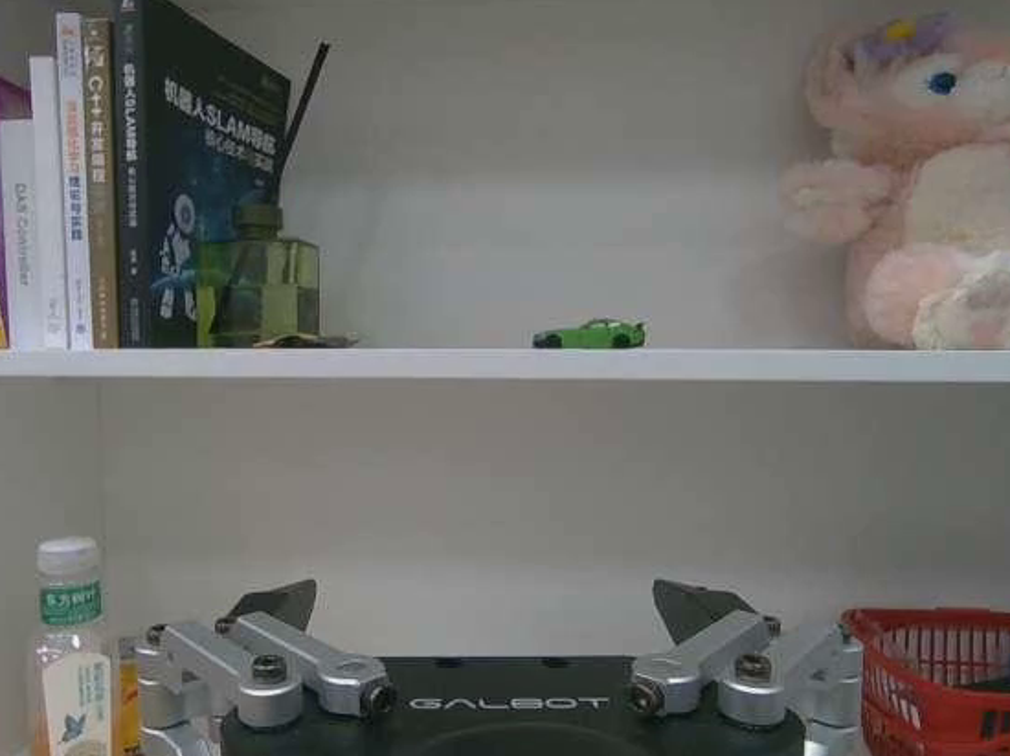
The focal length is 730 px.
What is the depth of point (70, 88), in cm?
51.4
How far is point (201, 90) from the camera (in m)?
0.568
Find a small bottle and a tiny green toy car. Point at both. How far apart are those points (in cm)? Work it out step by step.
Small bottle: at (76, 749), depth ~ 52.1 cm
Tiny green toy car: at (599, 334), depth ~ 52.6 cm
Difference across the image ~ 48.5 cm
Depth difference = 52.6 - 52.1 = 0.5 cm
Straight-line distance = sqrt(difference across the image**2 + depth difference**2) = sqrt(48.5**2 + 0.5**2) = 48.5 cm
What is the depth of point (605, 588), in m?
0.692
